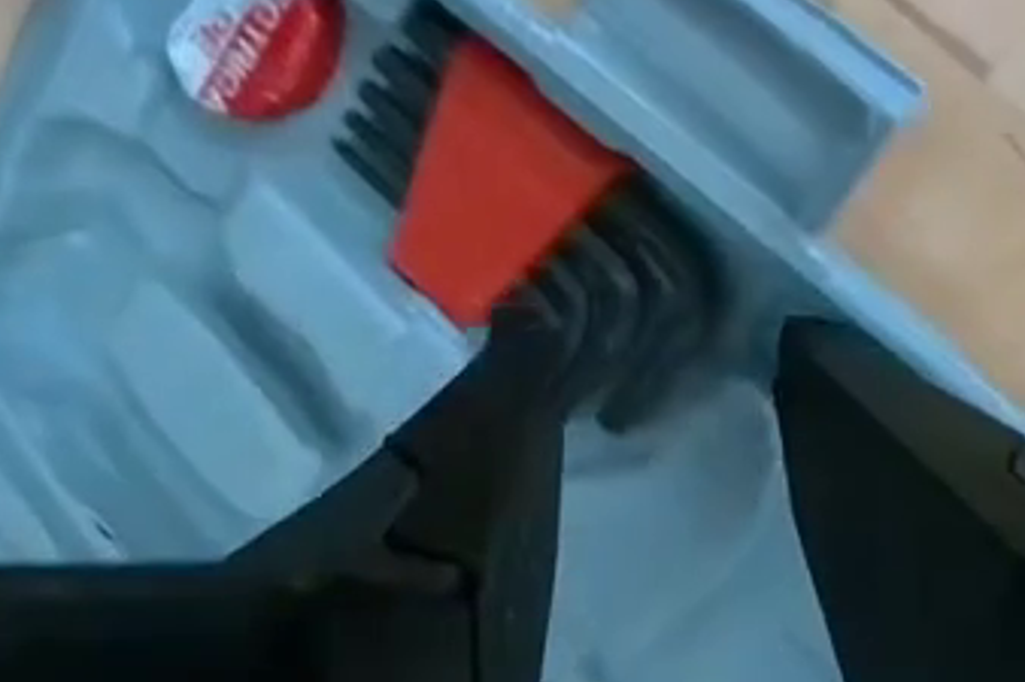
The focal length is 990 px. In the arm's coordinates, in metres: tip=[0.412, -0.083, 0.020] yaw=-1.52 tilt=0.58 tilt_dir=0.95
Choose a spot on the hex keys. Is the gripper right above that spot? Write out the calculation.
Hex keys: pixel (617, 298)
Where the gripper would land: (752, 338)
Error right in the picture: about -0.015 m
Error up in the picture: about 0.006 m
Picture right, in the arm's axes = (cos(yaw), sin(yaw)) = (cos(-1.52), sin(-1.52)) = (0.051, -0.999)
Picture up, in the arm's axes = (-sin(yaw), cos(yaw)) = (0.999, 0.051)
Move = error right * picture right + error up * picture up = -0.015 * (0.051, -0.999) + 0.006 * (0.999, 0.051) = (0.005, 0.015) m
New position = tip + move = (0.412, -0.083) + (0.005, 0.015) = (0.417, -0.068) m
Distance to move = sqrt(0.005^2 + 0.015^2) = 0.016 m
Lined up (within 0.02 m)? 0.016 < 0.02, so yes
